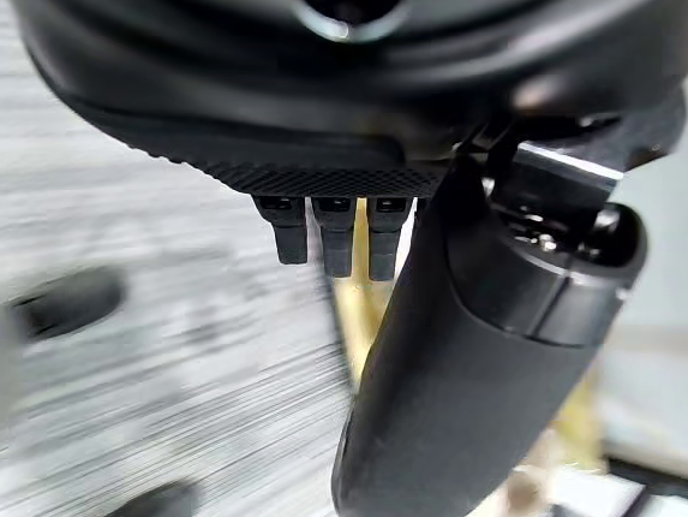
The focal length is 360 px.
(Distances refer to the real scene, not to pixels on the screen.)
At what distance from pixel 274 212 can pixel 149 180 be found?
49.8 centimetres

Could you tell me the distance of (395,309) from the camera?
2.59 inches

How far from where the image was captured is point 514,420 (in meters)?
0.059

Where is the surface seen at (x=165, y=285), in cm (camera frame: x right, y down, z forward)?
(-26.5, 4.0, 56.8)

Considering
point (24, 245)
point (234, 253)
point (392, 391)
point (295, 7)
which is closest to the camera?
point (295, 7)

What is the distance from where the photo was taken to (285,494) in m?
0.658

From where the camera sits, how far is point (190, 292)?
58.4 centimetres

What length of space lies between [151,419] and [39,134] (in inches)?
16.27

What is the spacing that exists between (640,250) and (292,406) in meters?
0.687

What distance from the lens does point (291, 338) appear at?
2.192ft

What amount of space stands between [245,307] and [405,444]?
1.931 feet

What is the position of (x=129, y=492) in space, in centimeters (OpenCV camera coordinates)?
(-30.2, 33.0, 53.7)

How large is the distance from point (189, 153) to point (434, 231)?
0.145ft

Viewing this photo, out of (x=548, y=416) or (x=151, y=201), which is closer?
(x=548, y=416)

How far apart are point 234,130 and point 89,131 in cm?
59.3

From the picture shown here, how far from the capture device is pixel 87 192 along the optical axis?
525 mm

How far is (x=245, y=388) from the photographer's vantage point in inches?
24.61

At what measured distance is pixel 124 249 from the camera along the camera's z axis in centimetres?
54.3

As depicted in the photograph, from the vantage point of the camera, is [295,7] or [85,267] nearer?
[295,7]

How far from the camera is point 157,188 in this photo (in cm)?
56.4

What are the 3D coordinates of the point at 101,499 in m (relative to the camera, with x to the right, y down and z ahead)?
(-0.329, 0.329, 0.520)

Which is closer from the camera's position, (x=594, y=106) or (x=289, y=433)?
(x=594, y=106)

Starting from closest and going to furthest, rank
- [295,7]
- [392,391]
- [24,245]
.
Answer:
[295,7] < [392,391] < [24,245]
